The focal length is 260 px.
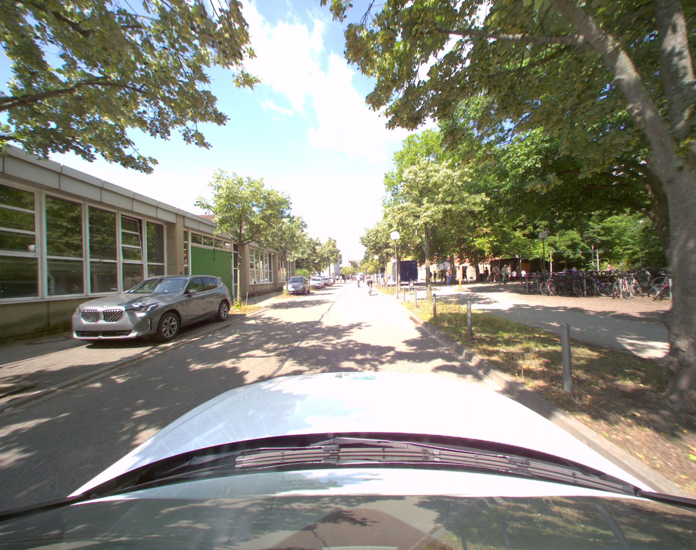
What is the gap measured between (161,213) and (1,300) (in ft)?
18.9

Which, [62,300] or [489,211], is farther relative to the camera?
[489,211]

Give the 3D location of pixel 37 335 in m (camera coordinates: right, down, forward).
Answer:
(-8.66, 1.69, 7.16)

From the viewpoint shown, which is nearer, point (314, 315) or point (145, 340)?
point (145, 340)

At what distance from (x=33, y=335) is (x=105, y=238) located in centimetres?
399

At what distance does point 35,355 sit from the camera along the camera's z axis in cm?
553

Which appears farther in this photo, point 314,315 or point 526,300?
point 526,300

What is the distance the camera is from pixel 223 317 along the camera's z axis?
30.3ft

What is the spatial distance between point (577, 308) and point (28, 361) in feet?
46.9

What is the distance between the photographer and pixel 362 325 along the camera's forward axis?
7.93 m

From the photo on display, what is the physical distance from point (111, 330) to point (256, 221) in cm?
647

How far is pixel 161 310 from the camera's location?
248 inches

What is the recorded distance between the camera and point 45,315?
734cm

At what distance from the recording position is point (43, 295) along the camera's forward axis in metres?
7.40

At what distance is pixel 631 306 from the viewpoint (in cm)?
812

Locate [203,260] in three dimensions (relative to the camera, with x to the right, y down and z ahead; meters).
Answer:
(-8.79, -0.78, 15.28)

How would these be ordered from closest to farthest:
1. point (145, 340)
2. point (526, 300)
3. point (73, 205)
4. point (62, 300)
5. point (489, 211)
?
point (145, 340) → point (62, 300) → point (73, 205) → point (526, 300) → point (489, 211)

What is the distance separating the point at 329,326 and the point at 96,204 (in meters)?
9.10

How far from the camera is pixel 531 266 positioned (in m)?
35.6

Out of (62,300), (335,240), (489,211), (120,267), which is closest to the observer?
(62,300)

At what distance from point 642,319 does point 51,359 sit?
13356mm

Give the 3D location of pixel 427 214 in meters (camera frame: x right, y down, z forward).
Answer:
(2.71, -2.13, 9.50)

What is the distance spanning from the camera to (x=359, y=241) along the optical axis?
97.1 feet
